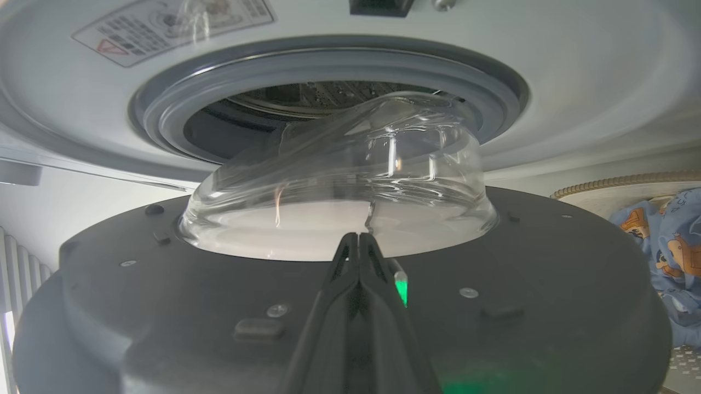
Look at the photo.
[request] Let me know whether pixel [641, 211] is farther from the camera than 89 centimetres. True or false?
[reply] False.
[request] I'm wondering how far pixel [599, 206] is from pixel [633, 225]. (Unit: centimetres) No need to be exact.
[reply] 5 centimetres.
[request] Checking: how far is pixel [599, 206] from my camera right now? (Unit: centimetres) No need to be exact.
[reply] 40 centimetres.
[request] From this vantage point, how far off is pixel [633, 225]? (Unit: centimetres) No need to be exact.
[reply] 37 centimetres.
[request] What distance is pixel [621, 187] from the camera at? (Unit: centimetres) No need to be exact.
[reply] 32 centimetres.
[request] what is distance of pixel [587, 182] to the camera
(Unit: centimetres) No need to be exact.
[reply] 36 centimetres.
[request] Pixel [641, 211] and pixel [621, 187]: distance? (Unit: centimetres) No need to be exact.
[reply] 8 centimetres.
